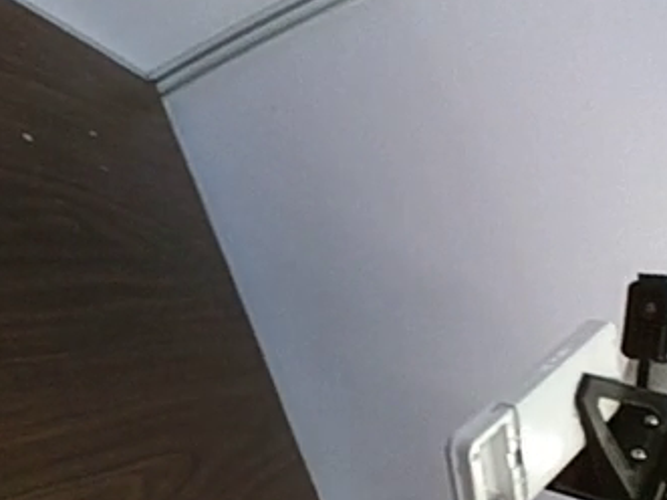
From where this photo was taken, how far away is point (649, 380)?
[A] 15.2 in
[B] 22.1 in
A

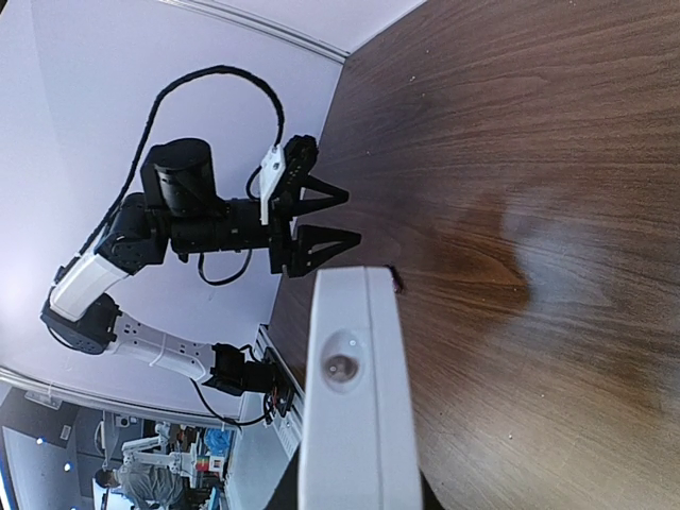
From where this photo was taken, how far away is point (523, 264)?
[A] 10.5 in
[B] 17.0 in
A

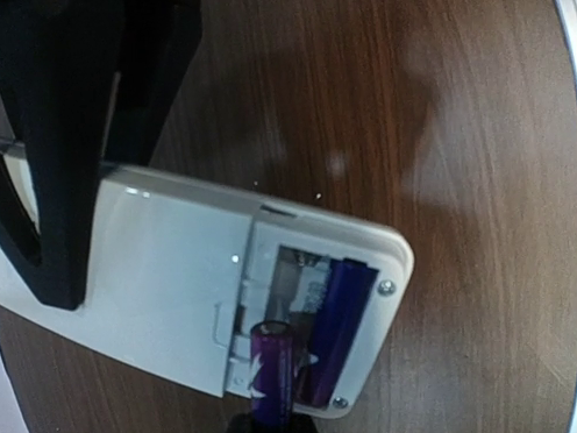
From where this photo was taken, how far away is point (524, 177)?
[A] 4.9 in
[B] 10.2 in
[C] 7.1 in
C

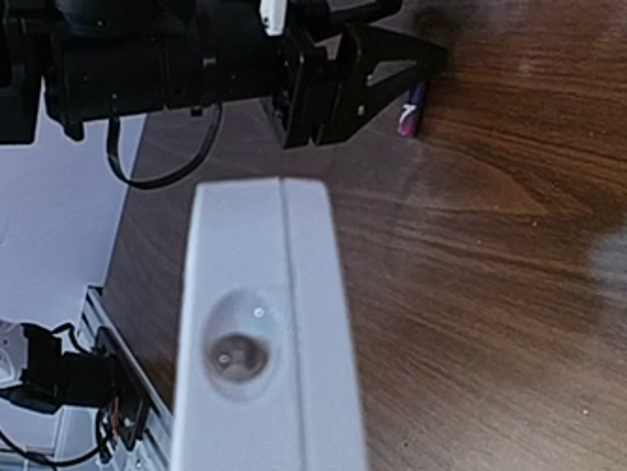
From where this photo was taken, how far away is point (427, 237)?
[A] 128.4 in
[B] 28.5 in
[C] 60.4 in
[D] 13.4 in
D

